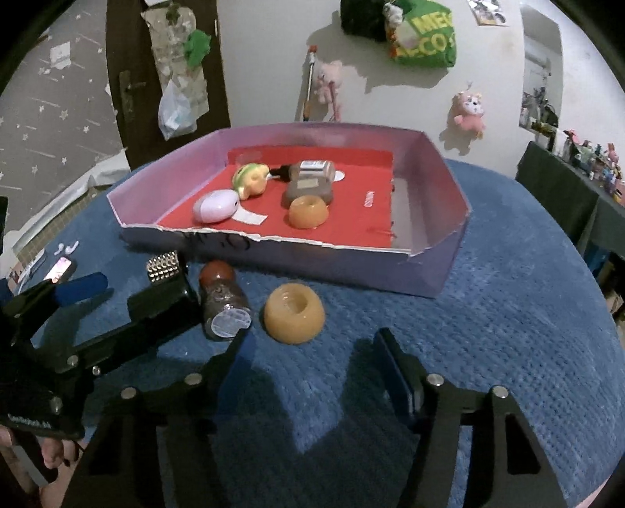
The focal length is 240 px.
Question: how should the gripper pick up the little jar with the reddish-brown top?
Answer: grip its sides gently, don't squeeze hard

Question: How far does the spot at (x=375, y=328) lie from the point of view of this shot? No need to be exact. Don't use digits.
Answer: five inches

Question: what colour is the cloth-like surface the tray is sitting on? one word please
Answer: blue

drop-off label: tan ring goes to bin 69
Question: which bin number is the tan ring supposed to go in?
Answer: the tan ring should go in bin 69.

Question: The pink tray at (x=437, y=269) — depth? No need to be exact. Don't use digits.
Answer: five inches

Question: How far off is the spot at (x=375, y=328) from the pink tray at (x=437, y=269)? No need to be exact. Don't use digits.
Answer: two inches

Question: Which is the far one, the spot at (x=452, y=295) or the red-capped jar at (x=222, y=301)?
Answer: the spot at (x=452, y=295)

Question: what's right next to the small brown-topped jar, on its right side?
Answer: a shiny tan ring-shaped object is just to the right of the jar.

